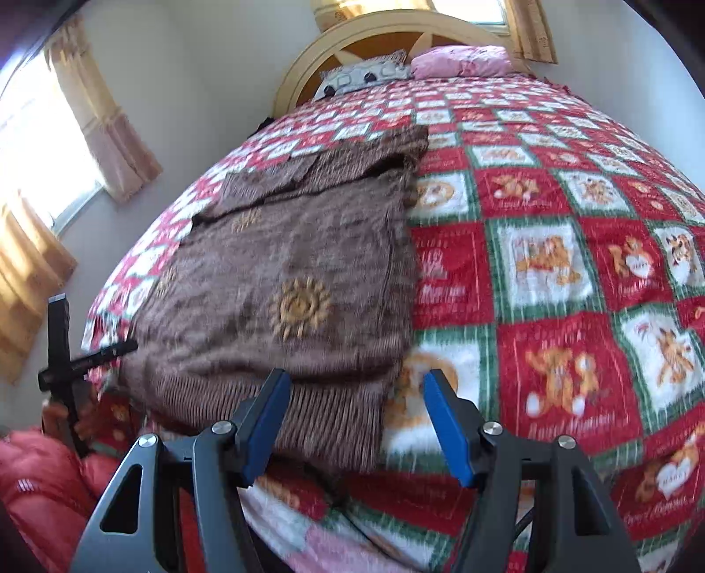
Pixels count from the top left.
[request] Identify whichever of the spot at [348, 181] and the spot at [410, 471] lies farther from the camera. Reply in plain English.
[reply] It's the spot at [348, 181].
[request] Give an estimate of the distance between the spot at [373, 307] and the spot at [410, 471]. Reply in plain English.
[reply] Close to 0.111 metres.
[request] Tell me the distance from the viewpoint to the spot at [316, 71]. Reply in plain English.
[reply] The camera is 1.343 metres from the spot at [316, 71].
